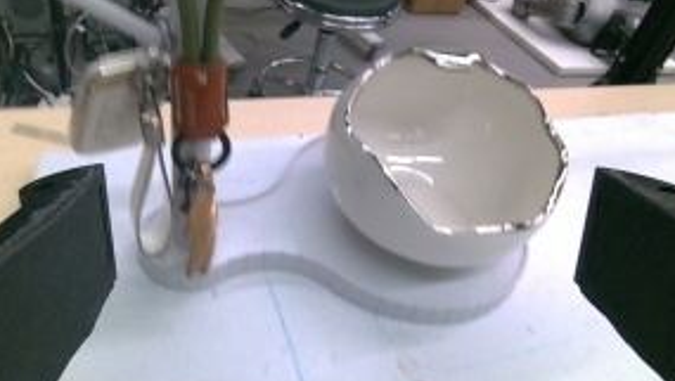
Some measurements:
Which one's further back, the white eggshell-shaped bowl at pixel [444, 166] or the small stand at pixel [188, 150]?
white eggshell-shaped bowl
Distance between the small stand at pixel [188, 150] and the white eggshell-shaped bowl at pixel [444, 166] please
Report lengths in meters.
0.188
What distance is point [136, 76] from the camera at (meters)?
0.206
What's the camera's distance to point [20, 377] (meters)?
0.062
